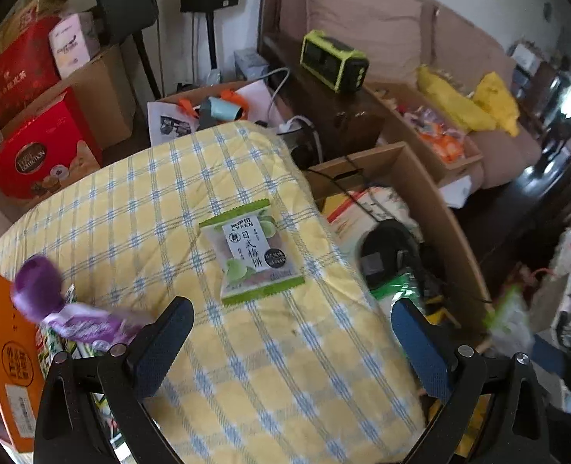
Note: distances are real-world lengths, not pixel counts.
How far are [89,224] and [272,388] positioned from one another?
249 millimetres

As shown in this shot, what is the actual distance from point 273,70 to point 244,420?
84.3 centimetres

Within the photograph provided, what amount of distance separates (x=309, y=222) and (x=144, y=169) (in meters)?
0.201

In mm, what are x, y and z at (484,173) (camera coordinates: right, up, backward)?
(751, 222, -650)

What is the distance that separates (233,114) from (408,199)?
453 mm

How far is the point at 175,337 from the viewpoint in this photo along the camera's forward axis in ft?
0.283

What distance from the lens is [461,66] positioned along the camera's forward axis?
0.727 m

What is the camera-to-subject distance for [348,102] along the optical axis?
0.369m

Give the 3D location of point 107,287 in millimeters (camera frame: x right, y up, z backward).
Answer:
(-165, -52, -170)

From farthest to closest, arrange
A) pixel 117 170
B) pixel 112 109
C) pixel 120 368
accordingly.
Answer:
pixel 112 109 > pixel 117 170 > pixel 120 368

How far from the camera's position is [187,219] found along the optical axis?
0.211m

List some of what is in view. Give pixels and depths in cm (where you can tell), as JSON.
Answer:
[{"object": "purple packet", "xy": [81, 322]}, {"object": "green-and-white snack packet", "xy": [251, 253], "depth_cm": 18.2}, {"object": "orange box", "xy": [7, 361]}, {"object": "yellow plaid cloth", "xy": [147, 214], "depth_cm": 21.1}]

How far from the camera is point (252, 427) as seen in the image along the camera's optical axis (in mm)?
128

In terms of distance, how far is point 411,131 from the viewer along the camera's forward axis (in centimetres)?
46.6

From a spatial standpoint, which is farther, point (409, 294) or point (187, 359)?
point (409, 294)

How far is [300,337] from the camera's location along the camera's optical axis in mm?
166

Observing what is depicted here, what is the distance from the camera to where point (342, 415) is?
0.134 metres

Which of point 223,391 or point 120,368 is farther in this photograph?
point 223,391
